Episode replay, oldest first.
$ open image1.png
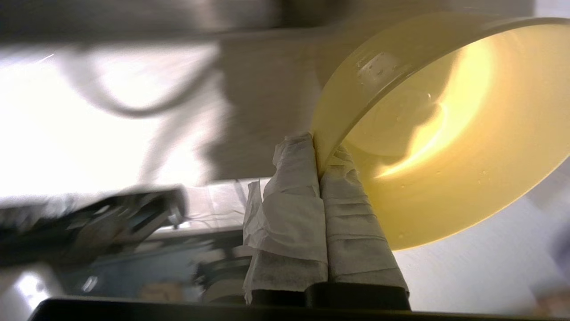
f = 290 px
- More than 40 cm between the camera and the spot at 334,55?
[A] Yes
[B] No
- B
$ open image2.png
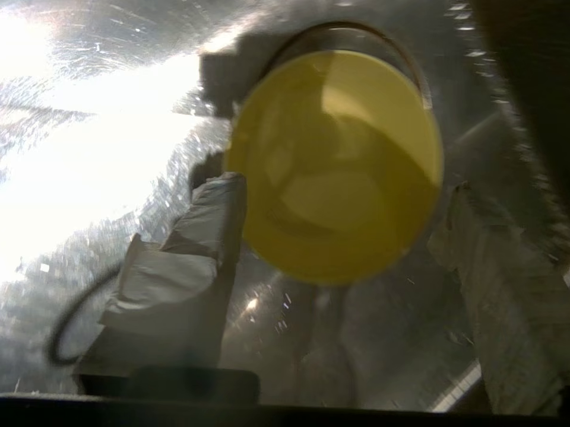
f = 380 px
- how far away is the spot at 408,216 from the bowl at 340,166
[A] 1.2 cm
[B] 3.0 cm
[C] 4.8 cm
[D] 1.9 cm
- C
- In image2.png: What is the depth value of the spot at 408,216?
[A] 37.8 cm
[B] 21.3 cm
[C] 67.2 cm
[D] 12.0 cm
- B
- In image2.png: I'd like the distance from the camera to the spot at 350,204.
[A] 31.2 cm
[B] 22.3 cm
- B
